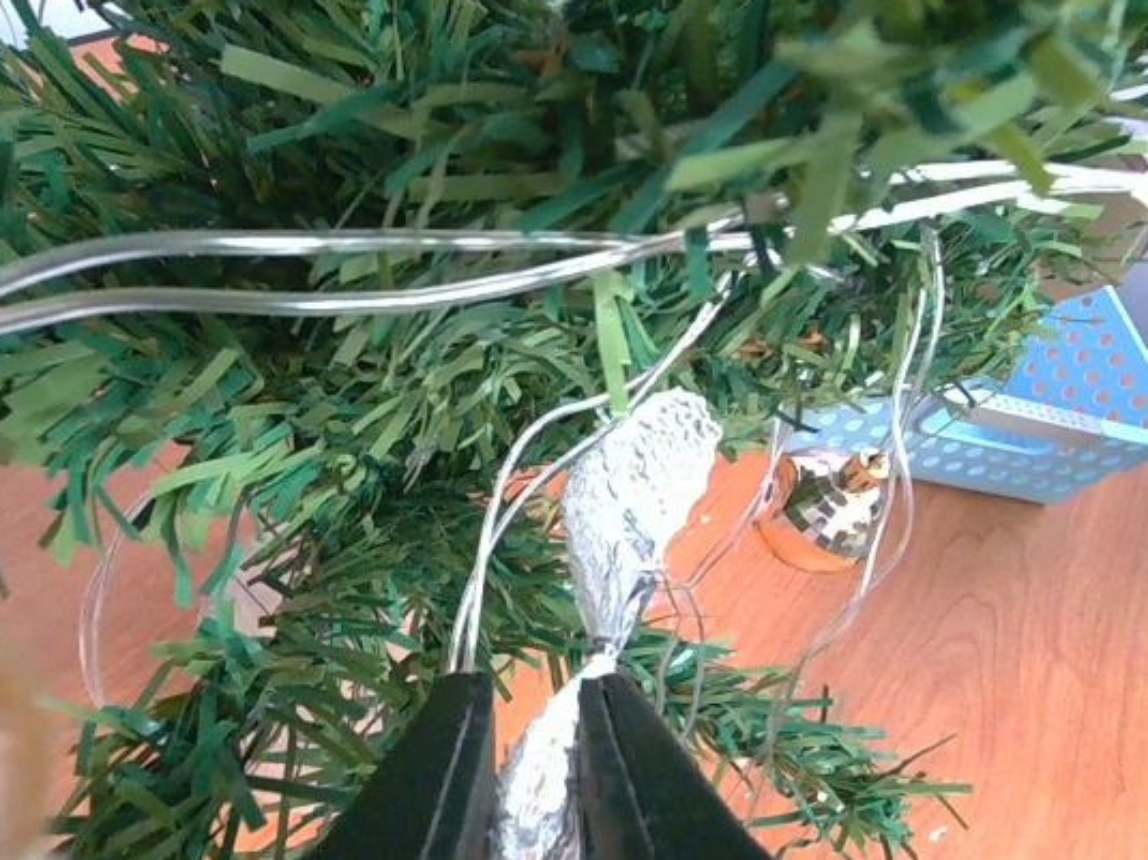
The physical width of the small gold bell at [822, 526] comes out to 28 mm.
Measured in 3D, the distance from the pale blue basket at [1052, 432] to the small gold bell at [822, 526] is 234 mm.
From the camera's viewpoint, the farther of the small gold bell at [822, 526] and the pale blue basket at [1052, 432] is the pale blue basket.
